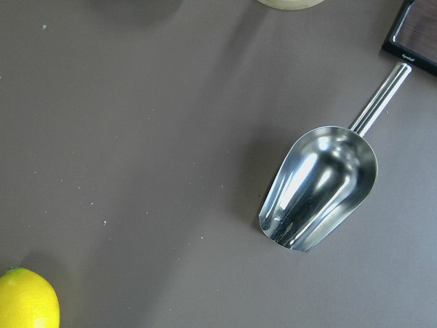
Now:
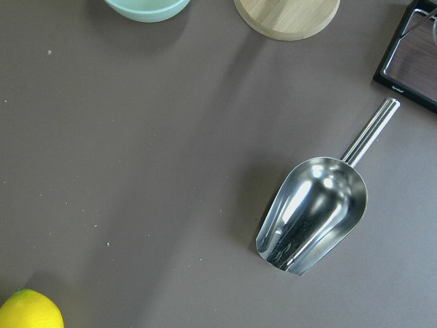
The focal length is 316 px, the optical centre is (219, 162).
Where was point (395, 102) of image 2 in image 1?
[405, 68]
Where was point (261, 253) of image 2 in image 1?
[264, 231]
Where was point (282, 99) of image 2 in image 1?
[285, 70]
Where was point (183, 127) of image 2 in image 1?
[182, 101]
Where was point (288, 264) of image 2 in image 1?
[293, 241]
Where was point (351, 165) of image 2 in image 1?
[360, 134]
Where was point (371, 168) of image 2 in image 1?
[380, 141]
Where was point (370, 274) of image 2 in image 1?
[381, 252]
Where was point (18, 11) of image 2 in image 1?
out of view
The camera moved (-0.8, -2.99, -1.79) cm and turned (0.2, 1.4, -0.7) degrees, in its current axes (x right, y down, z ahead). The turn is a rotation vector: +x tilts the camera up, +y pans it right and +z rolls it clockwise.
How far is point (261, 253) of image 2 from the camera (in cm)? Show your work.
In image 1: (264, 231)
Lens distortion: small
Corrected for the turn = (264, 231) rotated by (-0.2, -1.4, 0.7) degrees = (255, 232)
Parallax in y = 232 - 253 = -21 px
Pixels from centre = 232 - 162 = 70 px
Depth = (focal length * move down - pixels from centre * move ahead) / parallax = (316 * (-2.99) - 70 * (-1.79)) / (-21) = (-944.84 - (-125.3)) / (-21) = -819.54 / (-21) = 39.0 cm
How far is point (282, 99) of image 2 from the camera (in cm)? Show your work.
In image 1: (285, 70)
Lens distortion: small
Corrected for the turn = (285, 70) rotated by (-0.2, -1.4, 0.7) degrees = (278, 72)
Parallax in y = 72 - 99 = -27 px
Pixels from centre = 72 - 162 = -90 px
Depth = (focal length * move down - pixels from centre * move ahead) / parallax = (316 * (-2.99) - (-90) * (-1.79)) / (-27) = (-944.84 - 161.1) / (-27) = -1105.94 / (-27) = 41.0 cm
